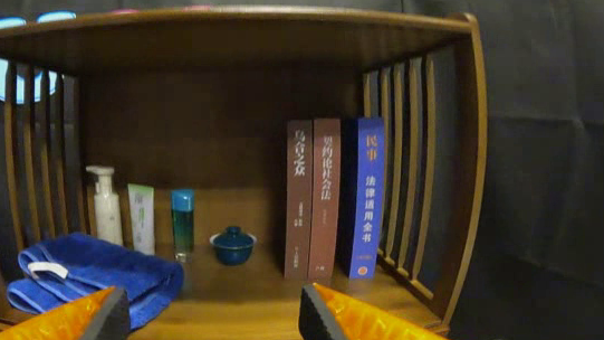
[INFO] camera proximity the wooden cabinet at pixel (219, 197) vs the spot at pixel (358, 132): The spot at pixel (358, 132).
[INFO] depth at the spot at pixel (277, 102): 28 in.
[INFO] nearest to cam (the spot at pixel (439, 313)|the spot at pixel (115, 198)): The spot at pixel (439, 313).
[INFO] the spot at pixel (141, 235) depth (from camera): 24 in.
